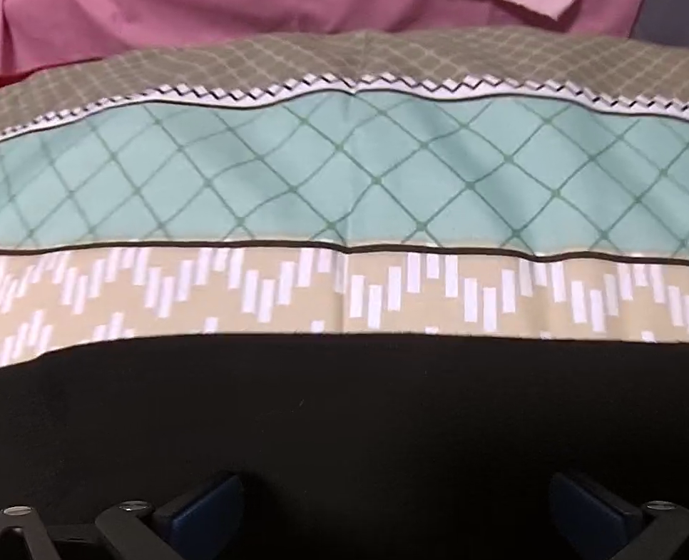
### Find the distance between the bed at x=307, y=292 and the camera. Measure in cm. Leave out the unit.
19.4

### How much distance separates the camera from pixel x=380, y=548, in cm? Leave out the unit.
13.7

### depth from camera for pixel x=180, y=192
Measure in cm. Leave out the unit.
21.9

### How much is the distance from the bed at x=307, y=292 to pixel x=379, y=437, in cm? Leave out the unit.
6.2

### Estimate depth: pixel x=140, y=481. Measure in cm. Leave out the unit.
15.5

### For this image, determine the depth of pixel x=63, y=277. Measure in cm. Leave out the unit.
20.8

